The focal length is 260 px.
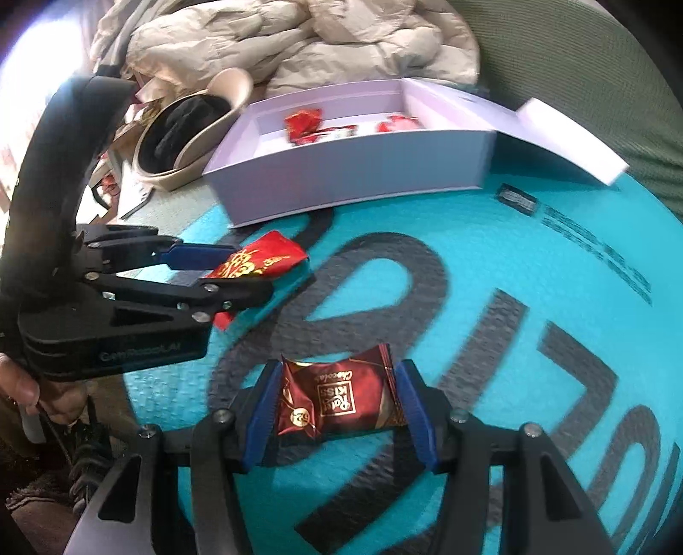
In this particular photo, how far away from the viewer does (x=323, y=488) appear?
9.9 centimetres

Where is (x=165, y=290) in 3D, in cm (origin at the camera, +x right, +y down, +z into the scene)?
(-7.6, -0.3, 9.7)

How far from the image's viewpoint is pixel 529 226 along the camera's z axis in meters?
0.160

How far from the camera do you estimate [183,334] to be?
8.5cm

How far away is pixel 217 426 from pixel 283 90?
0.516 m

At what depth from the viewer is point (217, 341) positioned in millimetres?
154

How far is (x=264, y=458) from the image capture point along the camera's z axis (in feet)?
0.364

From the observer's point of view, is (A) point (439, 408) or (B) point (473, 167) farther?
(B) point (473, 167)

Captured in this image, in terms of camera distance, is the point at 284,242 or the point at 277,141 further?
the point at 277,141

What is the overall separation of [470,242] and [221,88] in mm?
404

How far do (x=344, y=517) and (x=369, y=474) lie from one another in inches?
1.02

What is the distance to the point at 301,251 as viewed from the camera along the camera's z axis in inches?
6.59

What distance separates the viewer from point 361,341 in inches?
5.44

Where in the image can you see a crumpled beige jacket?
(320, 47)

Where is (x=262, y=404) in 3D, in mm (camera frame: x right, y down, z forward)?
(-27, 38, 84)

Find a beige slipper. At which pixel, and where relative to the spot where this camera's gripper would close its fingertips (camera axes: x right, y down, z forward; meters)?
(192, 128), offset (-0.222, -0.290, 0.162)

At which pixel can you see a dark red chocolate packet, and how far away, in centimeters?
(342, 399), 11.1 centimeters

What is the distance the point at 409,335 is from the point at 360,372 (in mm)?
35

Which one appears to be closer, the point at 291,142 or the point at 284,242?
the point at 284,242

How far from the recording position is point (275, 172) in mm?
171
